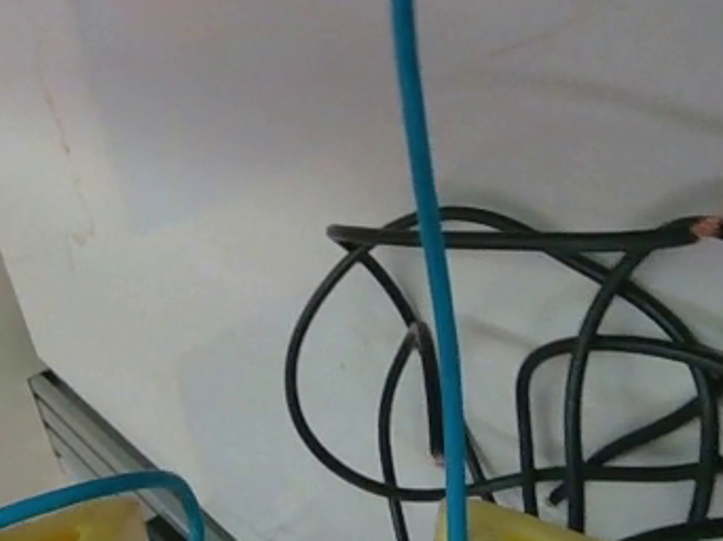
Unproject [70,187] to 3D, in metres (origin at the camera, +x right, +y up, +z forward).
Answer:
(-0.142, 0.041, 0.394)

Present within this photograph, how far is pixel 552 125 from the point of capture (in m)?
0.160

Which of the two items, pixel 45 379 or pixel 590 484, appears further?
pixel 45 379

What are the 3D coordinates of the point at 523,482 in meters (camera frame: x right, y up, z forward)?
(0.038, -0.050, 0.203)

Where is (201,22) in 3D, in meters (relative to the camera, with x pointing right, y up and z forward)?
(-0.047, 0.073, 0.239)

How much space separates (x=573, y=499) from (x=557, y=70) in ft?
0.304

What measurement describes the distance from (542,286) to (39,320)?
46.2cm

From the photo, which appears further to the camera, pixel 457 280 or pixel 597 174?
pixel 457 280

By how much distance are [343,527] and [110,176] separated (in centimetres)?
17.2

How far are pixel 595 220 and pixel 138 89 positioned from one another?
18.8 cm

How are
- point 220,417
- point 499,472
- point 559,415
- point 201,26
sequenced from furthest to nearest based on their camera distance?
point 220,417 > point 201,26 > point 499,472 > point 559,415

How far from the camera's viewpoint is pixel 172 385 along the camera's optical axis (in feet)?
1.297

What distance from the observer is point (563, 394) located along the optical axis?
0.188 meters

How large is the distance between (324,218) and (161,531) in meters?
0.320

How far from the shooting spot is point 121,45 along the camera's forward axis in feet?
0.943

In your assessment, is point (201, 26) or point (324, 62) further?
point (201, 26)

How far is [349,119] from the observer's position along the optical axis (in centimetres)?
20.5

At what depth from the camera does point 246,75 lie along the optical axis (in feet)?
0.763

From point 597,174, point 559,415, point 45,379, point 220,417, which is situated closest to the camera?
point 597,174

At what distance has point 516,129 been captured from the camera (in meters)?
0.166

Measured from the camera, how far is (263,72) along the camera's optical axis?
0.740ft

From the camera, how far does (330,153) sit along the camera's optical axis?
0.217 m

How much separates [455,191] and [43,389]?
55.5cm
